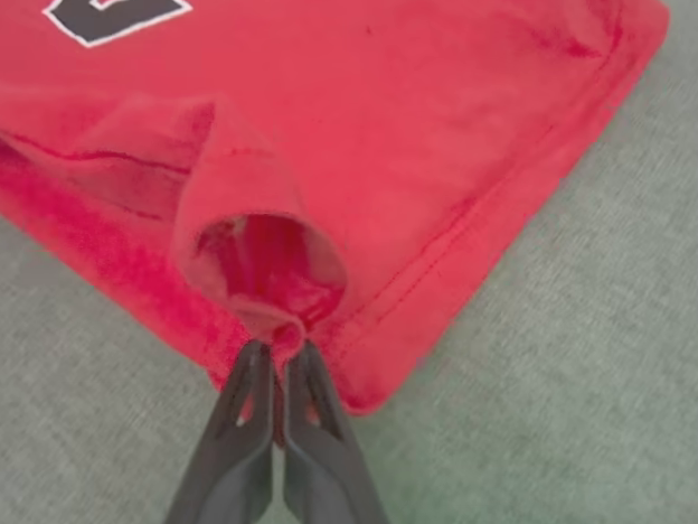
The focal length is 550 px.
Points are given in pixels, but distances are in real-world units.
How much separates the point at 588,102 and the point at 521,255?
0.210ft

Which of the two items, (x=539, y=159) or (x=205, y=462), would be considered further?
(x=539, y=159)

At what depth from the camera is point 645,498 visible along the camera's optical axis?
13.0cm

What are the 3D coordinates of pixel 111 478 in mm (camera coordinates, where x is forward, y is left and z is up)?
(121, 56, -51)

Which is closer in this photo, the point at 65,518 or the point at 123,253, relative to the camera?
the point at 65,518

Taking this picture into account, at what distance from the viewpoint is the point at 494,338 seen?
0.484 feet

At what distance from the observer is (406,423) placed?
133 mm

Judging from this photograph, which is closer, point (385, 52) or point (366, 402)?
point (366, 402)

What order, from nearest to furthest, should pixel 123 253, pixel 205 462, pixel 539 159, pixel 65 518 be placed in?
pixel 205 462
pixel 65 518
pixel 123 253
pixel 539 159

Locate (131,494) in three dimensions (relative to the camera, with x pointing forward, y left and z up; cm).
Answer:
(12.0, 5.1, -5.4)

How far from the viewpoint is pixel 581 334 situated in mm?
150

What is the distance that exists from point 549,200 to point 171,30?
139mm

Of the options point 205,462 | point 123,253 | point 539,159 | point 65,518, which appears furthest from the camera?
point 539,159

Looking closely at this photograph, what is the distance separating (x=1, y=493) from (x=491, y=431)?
0.118m

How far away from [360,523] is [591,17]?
0.208 metres

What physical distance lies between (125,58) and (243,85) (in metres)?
0.042

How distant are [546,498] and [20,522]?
0.399 ft

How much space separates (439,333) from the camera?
0.144 m

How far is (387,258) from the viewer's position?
0.495ft

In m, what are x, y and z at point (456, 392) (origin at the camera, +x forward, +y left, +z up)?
(0.139, -0.026, -0.032)

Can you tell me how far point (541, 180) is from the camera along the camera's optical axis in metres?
0.173

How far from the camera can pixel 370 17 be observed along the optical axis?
20.3cm

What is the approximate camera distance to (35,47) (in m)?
0.182
